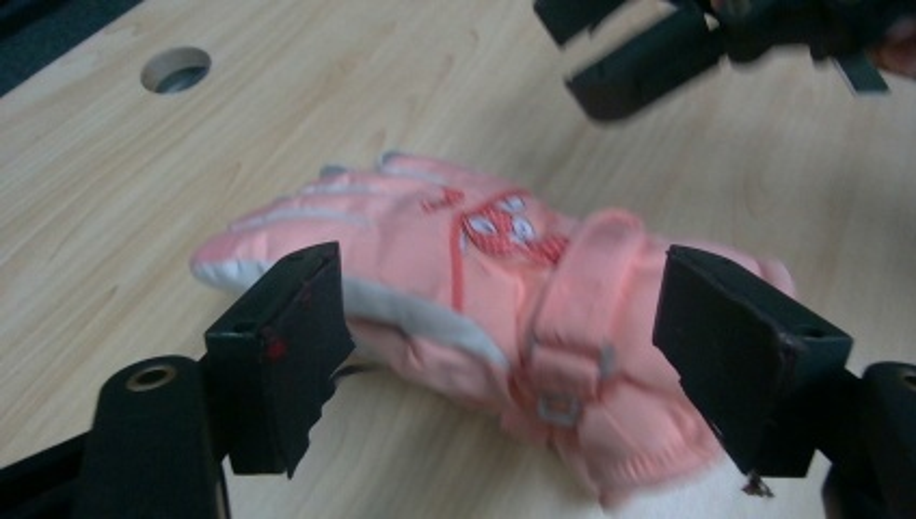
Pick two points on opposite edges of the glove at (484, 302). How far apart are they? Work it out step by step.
Physical size ≈ 8.3 cm
Edge pixels: (437, 388), (541, 201)
Apparent size = √((541 - 437)² + (388 - 201)²) = 214 px
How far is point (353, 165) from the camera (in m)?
0.291
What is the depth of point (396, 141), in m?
0.299
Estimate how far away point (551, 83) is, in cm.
32.2
